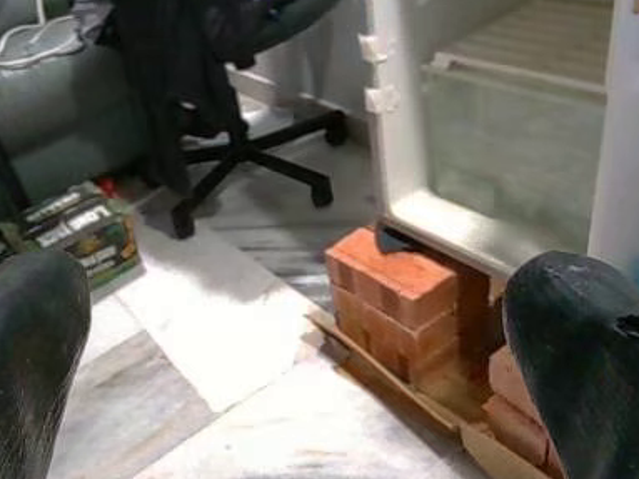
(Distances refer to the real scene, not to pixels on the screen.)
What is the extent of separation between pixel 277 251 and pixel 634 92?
940 mm

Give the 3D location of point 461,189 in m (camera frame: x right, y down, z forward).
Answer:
(0.207, -0.074, 1.032)

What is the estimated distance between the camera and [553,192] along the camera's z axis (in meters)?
0.908

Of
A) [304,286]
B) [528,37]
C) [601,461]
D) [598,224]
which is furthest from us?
[304,286]

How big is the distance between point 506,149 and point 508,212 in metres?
0.100

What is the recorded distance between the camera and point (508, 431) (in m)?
0.879

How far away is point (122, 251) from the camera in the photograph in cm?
138.5

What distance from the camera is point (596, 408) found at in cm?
7.9

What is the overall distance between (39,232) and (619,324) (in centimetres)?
137.6

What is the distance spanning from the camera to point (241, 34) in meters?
1.251

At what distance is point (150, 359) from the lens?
3.921 feet

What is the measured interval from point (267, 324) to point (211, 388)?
16.7cm

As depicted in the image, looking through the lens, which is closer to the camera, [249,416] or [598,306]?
[598,306]

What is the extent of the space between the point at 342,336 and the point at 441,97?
39.2cm

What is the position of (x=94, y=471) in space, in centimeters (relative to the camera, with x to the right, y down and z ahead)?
(-34.8, 35.8, 101.4)

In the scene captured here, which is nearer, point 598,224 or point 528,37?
point 598,224

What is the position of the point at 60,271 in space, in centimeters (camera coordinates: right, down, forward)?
(-3.4, 0.4, 8.7)

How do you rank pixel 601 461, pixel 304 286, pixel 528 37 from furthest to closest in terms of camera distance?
pixel 304 286
pixel 528 37
pixel 601 461

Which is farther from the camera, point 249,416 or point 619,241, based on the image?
point 249,416

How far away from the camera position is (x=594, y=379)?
8.0 centimetres

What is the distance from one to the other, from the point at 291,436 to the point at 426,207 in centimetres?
40.0

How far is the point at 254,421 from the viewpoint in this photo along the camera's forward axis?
105.2cm

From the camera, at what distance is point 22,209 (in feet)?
4.680
